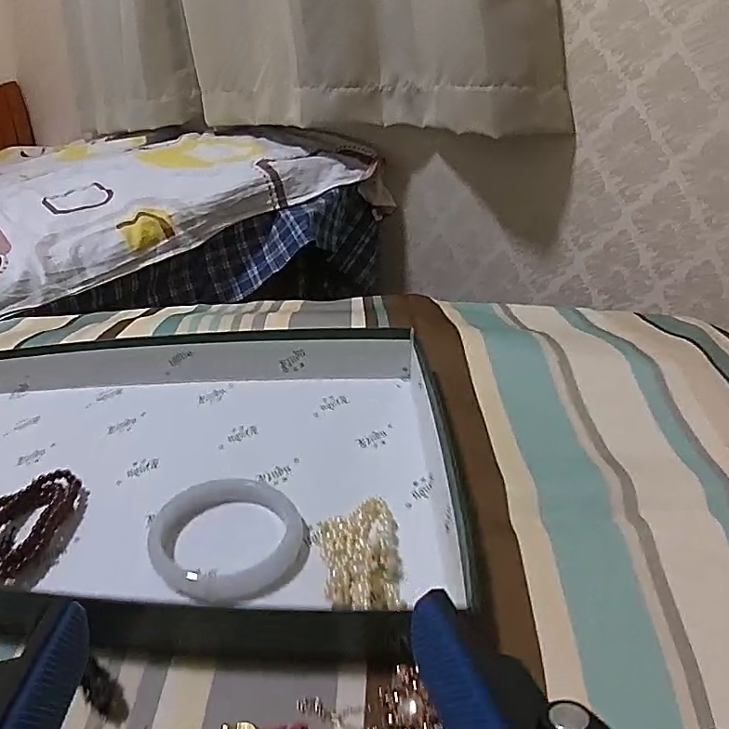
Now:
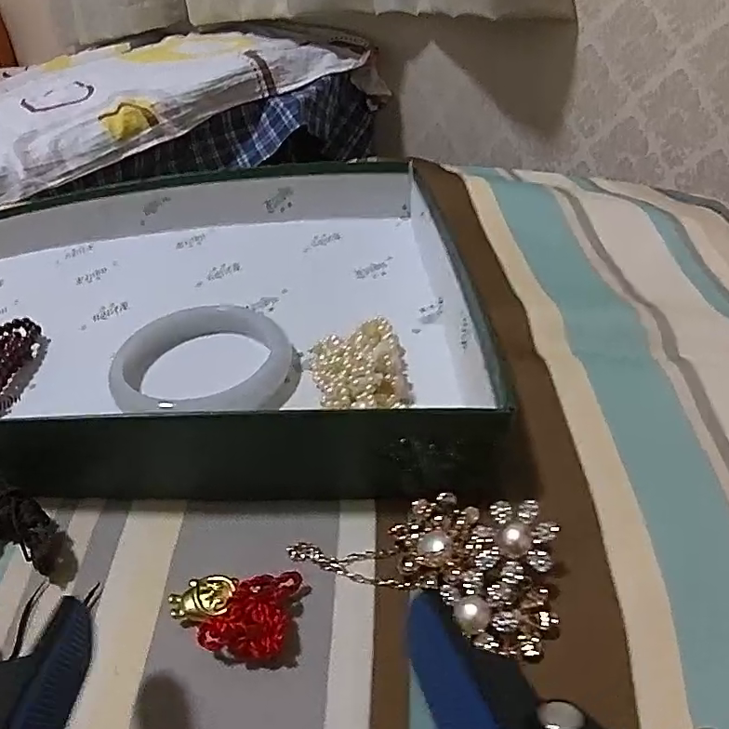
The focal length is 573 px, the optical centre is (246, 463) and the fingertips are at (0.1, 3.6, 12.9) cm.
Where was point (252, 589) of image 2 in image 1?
out of view
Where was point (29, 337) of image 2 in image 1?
[71, 490]
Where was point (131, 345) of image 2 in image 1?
[165, 513]
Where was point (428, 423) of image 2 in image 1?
[410, 617]
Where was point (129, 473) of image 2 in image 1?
[169, 633]
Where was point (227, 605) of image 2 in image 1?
out of view
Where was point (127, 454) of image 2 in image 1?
[167, 618]
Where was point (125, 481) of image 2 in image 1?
[165, 639]
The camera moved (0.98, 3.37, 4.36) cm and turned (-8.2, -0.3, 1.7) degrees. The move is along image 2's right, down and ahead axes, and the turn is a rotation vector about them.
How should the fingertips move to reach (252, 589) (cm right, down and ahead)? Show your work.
Same point in image 1: out of view, so can't triangulate
Estimated depth ≈ 14.1 cm
Right of the camera = (x − centre x) × depth / focal length = (252 − 246) × 14.1 / 573 = 0.1 cm
Down from the camera = (y − centre y) × depth / focal length = (589 − 463) × 14.1 / 573 = 3.1 cm
Offset = (right, down, depth) − fingertips = (0.1, 3.1, 14.1) − (0.1, 3.6, 12.9) = (0.0, -0.5, 1.2) cm
Would the fingertips close on that exact spot? maybe
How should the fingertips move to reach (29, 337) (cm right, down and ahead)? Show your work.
Same point in image 1: (71, 490)
Lens distortion: too large to triangulate
Estimated depth ≈ 24.1 cm
Right of the camera ≈ -9.8 cm
Down from the camera ≈ -5.7 cm
Offset = (right, down, depth) − fingertips = (-9.8, -5.7, 24.1) − (0.1, 3.6, 12.9) = (-9.9, -9.3, 11.2) cm
Would the fingertips close on that exact spot? no
